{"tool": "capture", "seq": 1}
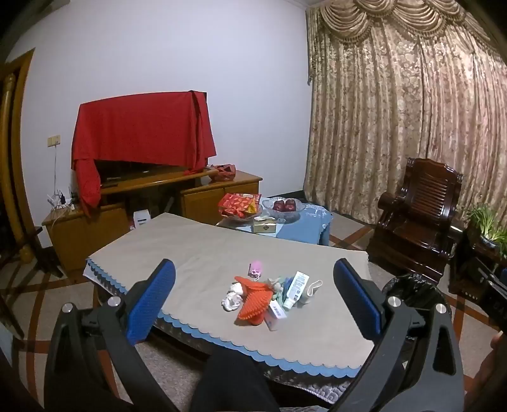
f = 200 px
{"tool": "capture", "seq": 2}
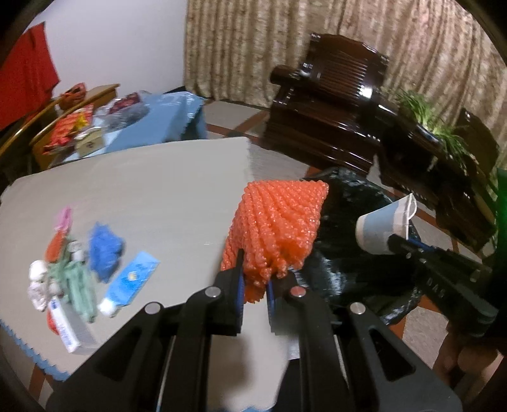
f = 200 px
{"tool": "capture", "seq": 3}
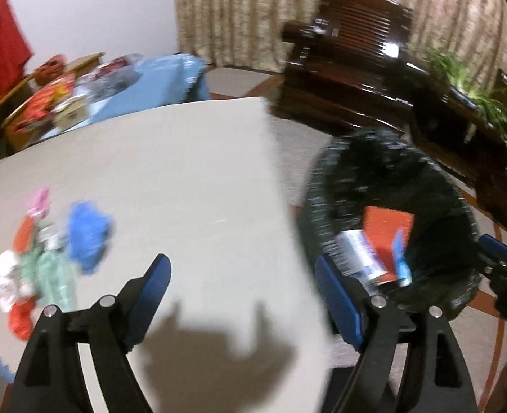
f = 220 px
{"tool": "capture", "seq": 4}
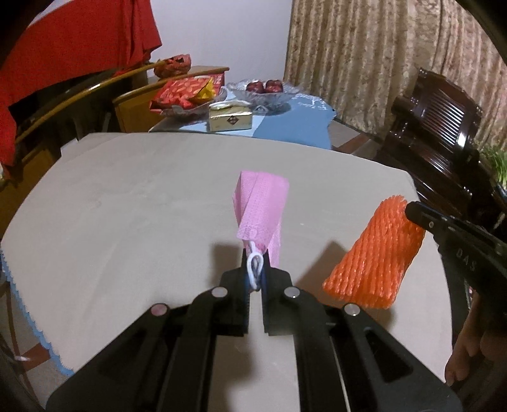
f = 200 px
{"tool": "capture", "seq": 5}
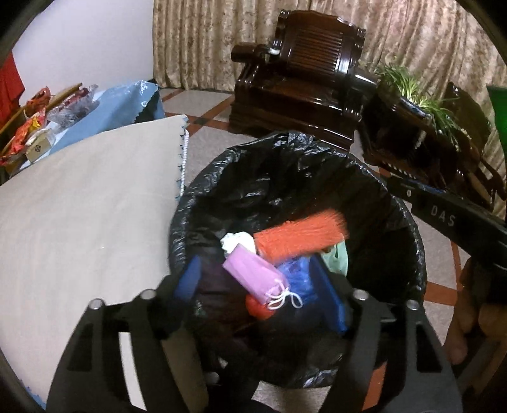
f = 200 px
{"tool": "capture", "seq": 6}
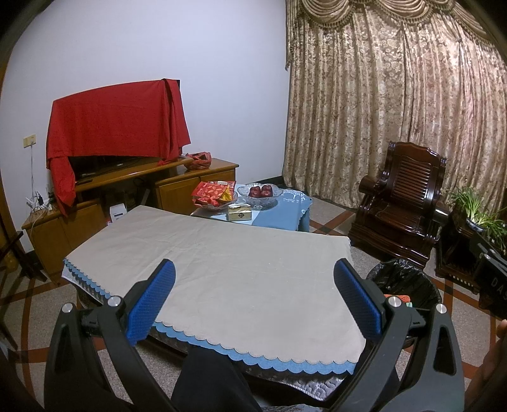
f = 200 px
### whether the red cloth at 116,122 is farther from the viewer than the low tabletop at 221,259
yes

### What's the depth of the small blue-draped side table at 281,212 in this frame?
~111.0 cm

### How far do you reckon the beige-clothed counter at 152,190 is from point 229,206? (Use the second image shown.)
~18.1 cm

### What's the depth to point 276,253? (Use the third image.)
~26.5 cm

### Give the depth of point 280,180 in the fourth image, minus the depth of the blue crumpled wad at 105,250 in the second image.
-9.5 cm

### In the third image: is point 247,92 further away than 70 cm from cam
yes

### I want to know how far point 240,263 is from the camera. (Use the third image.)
~25.7 cm

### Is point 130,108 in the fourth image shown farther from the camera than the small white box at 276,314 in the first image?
yes

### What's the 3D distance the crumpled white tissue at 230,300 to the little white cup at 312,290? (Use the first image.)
~25.6 cm

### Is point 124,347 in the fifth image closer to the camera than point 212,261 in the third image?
yes

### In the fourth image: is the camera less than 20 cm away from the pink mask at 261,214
yes

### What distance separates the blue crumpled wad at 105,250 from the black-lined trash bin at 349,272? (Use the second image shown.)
~53.2 cm

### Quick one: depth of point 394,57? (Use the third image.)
~107.3 cm

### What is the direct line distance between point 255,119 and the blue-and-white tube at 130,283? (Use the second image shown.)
~182.5 cm

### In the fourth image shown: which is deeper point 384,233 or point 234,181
point 234,181

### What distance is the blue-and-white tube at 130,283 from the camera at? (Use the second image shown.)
~25.3 cm

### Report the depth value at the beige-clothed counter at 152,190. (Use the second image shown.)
~39.2 cm

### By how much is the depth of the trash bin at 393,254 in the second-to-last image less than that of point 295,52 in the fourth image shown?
154.5 cm

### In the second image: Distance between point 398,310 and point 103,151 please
~88.0 cm

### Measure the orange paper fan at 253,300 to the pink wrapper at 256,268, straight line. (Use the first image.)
~22.0 cm

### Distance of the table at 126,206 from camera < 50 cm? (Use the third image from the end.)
yes

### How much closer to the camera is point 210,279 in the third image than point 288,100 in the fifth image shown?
73.8 cm

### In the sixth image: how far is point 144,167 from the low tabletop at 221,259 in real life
~103.6 cm

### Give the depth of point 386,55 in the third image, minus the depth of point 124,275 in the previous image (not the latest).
91.3 cm

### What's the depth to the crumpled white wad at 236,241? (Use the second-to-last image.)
~27.2 cm

